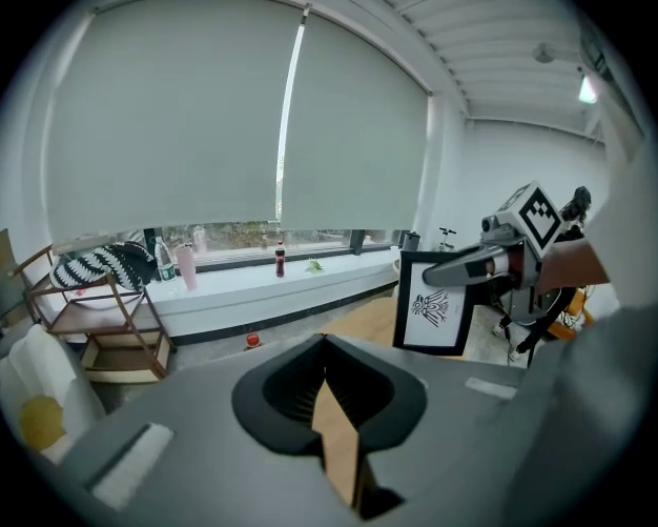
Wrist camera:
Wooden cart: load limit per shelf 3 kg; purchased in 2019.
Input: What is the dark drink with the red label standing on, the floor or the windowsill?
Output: Windowsill
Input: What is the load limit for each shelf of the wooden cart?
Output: 3 kg
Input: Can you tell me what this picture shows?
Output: A wide-angle view of a bright room with large window blinds, bottles along a windowsill, a wooden cart on the left, and a gripper device beside a black-framed picture on the right.
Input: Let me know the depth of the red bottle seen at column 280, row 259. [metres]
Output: 1.007m from the camera.
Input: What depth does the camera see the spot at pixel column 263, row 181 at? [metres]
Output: Estimated at 0.881m.
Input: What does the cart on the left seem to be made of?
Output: Mostly brown wood
